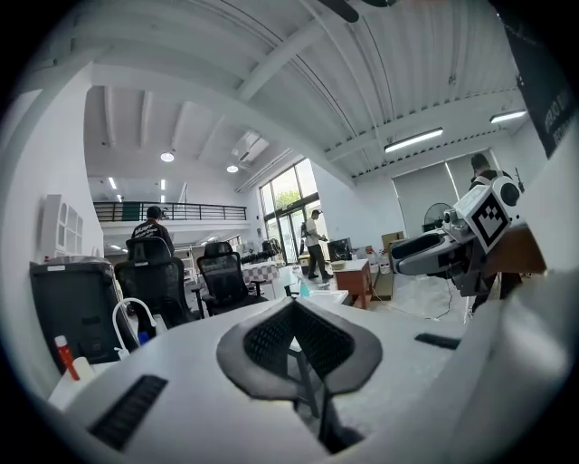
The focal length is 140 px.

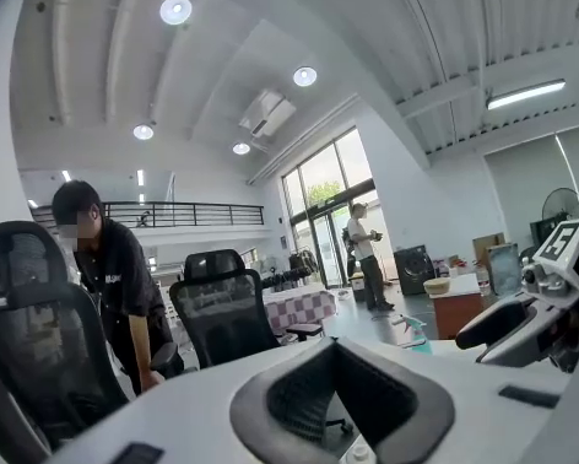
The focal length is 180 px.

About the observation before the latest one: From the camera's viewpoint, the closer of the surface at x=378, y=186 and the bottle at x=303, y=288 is the bottle at x=303, y=288.
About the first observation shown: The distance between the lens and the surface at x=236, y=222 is seven hundred fourteen centimetres.
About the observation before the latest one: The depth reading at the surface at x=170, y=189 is four hundred ninety-six centimetres.
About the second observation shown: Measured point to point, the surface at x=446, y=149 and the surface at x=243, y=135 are six hundred twenty-eight centimetres apart.
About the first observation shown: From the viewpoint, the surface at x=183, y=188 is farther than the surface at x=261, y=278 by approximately three hundred fifty-eight centimetres.
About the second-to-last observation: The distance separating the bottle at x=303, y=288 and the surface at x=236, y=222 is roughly six hundred seventy-eight centimetres.
